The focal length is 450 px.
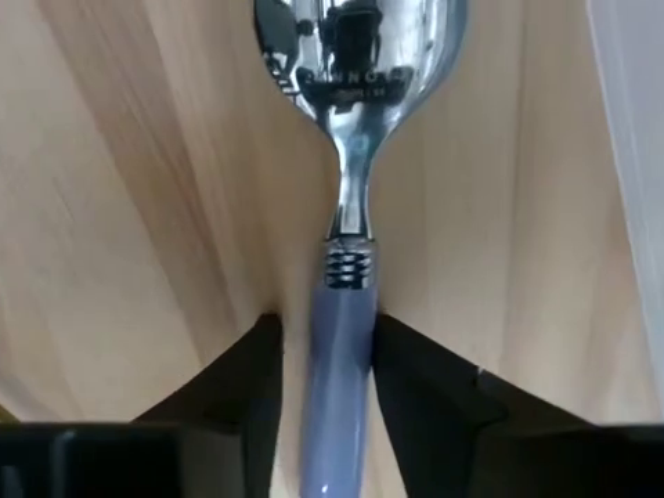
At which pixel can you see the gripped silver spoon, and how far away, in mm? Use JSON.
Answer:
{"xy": [352, 62], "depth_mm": 70}

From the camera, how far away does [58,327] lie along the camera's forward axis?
9.4 cm

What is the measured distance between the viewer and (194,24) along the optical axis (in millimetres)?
70

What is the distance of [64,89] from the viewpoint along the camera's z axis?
7.2cm

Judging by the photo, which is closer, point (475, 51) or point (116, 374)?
point (475, 51)

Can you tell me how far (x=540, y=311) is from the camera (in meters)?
0.102

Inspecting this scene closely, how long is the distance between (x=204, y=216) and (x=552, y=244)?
70 millimetres

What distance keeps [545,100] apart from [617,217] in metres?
0.030

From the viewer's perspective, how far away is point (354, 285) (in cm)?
8.5

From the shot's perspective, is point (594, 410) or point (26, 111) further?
point (594, 410)

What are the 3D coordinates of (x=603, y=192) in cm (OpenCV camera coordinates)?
(5.2, -1.1, 9.0)

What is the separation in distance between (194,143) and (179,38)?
0.056ft

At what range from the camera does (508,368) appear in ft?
0.359

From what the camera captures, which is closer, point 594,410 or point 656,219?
point 656,219

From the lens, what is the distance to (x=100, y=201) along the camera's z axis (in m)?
0.081

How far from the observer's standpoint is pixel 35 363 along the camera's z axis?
98mm

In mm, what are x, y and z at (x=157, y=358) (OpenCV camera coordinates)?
(-41, 26, 100)
